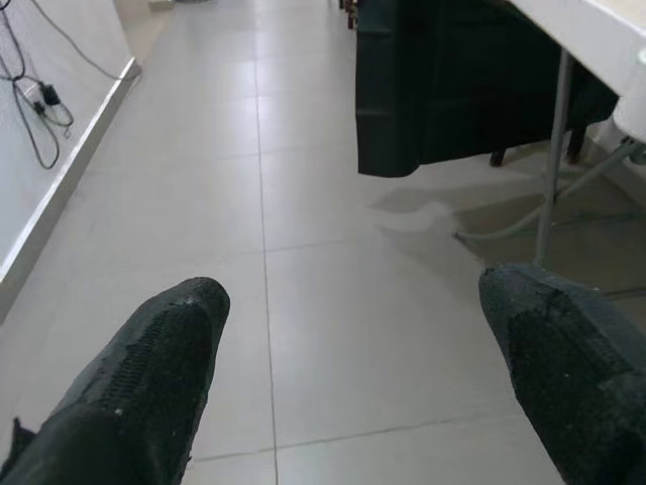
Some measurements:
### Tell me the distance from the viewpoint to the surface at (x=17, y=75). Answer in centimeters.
101.3 cm

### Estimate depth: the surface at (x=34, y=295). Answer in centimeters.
99.4 cm

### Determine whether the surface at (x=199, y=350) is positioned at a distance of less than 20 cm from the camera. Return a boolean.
true

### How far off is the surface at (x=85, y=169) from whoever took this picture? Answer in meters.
1.323 m

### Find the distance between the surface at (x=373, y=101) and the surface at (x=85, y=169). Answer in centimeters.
101.1 cm

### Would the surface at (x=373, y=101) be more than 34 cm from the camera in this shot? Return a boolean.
true

